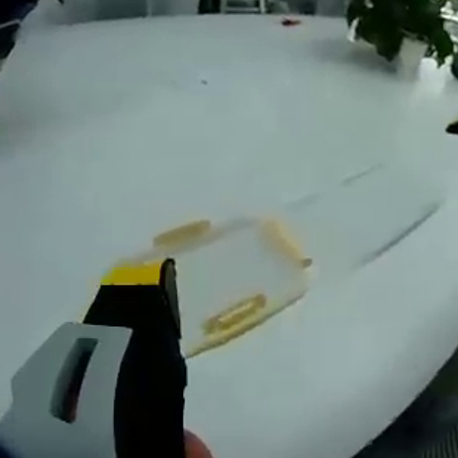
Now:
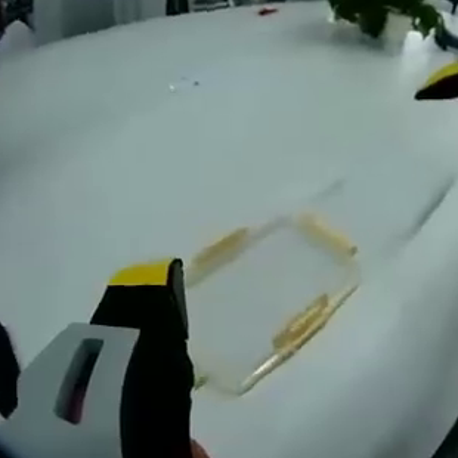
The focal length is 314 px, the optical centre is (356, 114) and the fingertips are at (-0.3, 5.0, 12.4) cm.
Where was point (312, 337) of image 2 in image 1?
[245, 332]
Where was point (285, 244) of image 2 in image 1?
[242, 244]
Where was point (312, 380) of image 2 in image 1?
[239, 372]
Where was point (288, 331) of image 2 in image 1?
[217, 320]
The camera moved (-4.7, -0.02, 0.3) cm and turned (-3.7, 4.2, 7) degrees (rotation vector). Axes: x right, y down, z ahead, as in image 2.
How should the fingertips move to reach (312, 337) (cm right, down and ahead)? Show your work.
Match in image 1: (245, 332)
Lens distortion: too large to triangulate
Depth: about 20.1 cm
Right of the camera: about -3.5 cm
Down from the camera: about 17.7 cm
From the fingertips = (right, down, depth) - fingertips = (-3.5, 17.7, 20.1) - (-0.3, 5.0, 12.4) = (-3.2, 12.7, 7.7) cm
Would closing now pinch that exact spot? no
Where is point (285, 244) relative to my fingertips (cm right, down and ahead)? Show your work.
Match in image 1: (242, 244)
Lens distortion: too large to triangulate
Depth: about 28.0 cm
Right of the camera: about -6.8 cm
Down from the camera: about 12.6 cm
From the fingertips = (right, down, depth) - fingertips = (-6.8, 12.6, 28.0) - (-0.3, 5.0, 12.4) = (-6.5, 7.6, 15.6) cm
Would closing now pinch that exact spot? no
